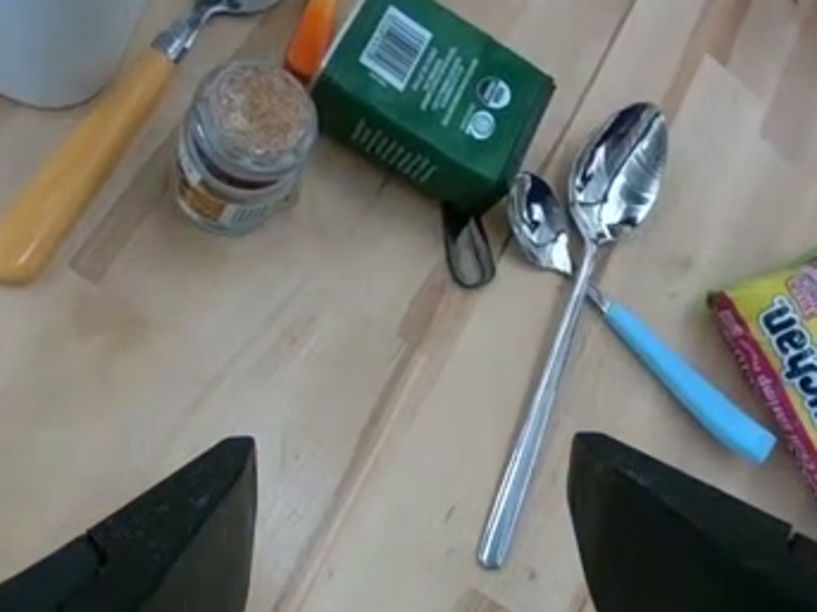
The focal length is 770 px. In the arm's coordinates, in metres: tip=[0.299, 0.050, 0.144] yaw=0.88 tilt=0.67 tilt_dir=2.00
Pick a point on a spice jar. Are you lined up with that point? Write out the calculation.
Spice jar: at (253, 120)
Where the gripper would land if lowered straight down: (225, 498)
Gap right in the picture ≈ -0.005 m (as if seen from straight overhead; perspective puts the point's pixel right of the landing spot)
Gap up in the picture ≈ 0.108 m
Picture right, in the arm's axes = (cos(yaw), sin(yaw)) = (cos(0.88), sin(0.88)) = (0.637, 0.771)
Picture up, in the arm's axes = (-sin(yaw), cos(yaw)) = (-0.771, 0.637)
Move = gap right * picture right + gap up * picture up = -0.005 * (0.637, 0.771) + 0.108 * (-0.771, 0.637) = (-0.086, 0.065) m
Target = tip + move = (0.299, 0.050) + (-0.086, 0.065) = (0.213, 0.115) m
Distance to move = sqrt((-0.086)^2 + 0.065^2) = 0.108 m
Lined up (within 0.02 m)? 0.108 >= 0.02, so no
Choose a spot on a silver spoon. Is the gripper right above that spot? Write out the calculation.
Silver spoon: at (618, 167)
Where the gripper would land if lowered straight down: (225, 498)
Gap right in the picture ≈ 0.153 m
Gap up in the picture ≈ 0.135 m
Picture right, in the arm's axes = (cos(yaw), sin(yaw)) = (cos(0.88), sin(0.88)) = (0.637, 0.771)
Picture up, in the arm's axes = (-sin(yaw), cos(yaw)) = (-0.771, 0.637)
Move = gap right * picture right + gap up * picture up = 0.153 * (0.637, 0.771) + 0.135 * (-0.771, 0.637) = (-0.007, 0.204) m
Target = tip + move = (0.299, 0.050) + (-0.007, 0.204) = (0.292, 0.254) m
Distance to move = sqrt((-0.007)^2 + 0.204^2) = 0.204 m
Lined up (within 0.02 m)? 0.204 >= 0.02, so no
